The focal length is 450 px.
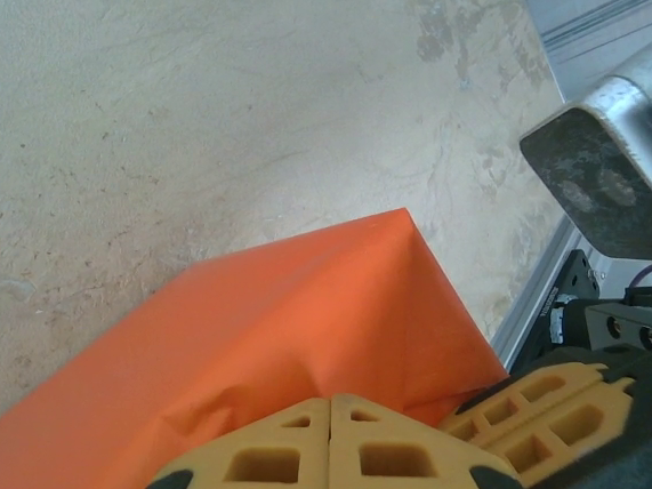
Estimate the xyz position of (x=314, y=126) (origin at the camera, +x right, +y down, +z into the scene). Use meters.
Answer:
(-0.008, -0.079, 0.298)

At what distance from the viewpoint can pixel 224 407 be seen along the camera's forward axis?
9.1 cm

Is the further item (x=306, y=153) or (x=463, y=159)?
(x=463, y=159)

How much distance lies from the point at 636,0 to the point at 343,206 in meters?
0.479

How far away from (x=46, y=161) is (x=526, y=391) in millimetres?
213

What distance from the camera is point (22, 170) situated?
0.639 ft

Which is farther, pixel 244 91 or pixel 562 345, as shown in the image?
pixel 562 345

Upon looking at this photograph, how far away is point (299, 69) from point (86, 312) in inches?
7.77

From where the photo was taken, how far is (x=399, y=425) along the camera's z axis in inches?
2.97

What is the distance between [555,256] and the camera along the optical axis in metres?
0.484

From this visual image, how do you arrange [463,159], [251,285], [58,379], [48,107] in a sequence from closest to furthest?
[251,285], [58,379], [48,107], [463,159]

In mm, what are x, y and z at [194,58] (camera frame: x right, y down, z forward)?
(-74, -104, 251)

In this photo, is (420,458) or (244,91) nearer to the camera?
(420,458)

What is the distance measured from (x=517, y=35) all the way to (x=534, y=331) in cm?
31.7

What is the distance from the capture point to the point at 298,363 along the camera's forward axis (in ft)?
0.319

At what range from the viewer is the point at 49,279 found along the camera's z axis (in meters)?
0.197

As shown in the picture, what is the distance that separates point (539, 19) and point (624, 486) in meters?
0.651

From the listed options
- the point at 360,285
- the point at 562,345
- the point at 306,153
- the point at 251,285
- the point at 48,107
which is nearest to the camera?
the point at 360,285

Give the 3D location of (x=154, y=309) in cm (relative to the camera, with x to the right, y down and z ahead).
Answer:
(-7.3, 2.7, 18.8)

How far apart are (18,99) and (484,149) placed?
0.365 m

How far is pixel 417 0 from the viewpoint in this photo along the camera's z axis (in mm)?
382

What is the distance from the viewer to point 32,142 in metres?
0.198

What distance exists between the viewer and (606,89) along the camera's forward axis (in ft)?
0.292
